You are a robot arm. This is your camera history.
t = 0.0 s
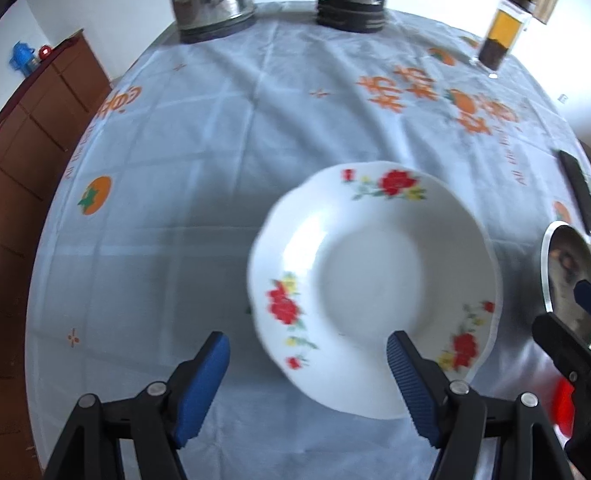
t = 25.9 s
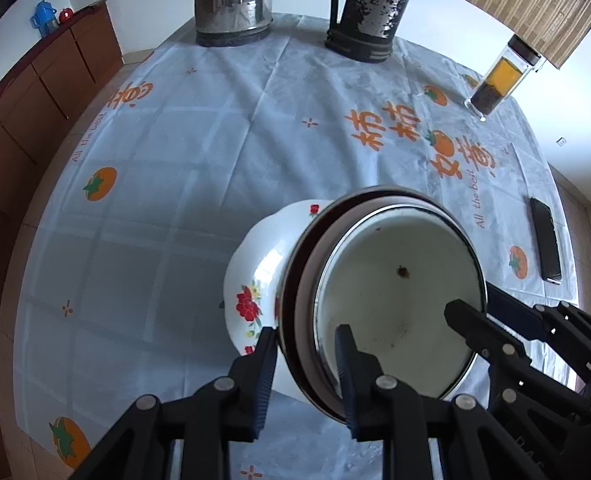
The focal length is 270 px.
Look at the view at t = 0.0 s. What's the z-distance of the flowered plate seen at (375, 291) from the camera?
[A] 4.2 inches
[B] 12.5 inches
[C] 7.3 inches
C

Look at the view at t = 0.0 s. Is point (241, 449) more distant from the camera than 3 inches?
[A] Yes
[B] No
A

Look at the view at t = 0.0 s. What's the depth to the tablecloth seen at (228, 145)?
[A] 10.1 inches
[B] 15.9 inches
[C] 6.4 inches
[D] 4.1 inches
A

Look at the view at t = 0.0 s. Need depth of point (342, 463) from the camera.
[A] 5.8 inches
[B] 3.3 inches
A

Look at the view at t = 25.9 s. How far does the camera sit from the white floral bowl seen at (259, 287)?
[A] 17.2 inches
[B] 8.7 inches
B

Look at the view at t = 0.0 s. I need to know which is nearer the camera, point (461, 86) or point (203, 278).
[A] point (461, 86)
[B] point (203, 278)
B

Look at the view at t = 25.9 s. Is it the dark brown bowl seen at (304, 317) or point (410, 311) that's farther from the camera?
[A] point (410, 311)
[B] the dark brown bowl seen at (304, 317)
A

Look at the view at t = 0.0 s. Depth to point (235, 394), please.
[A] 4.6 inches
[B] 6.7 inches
B

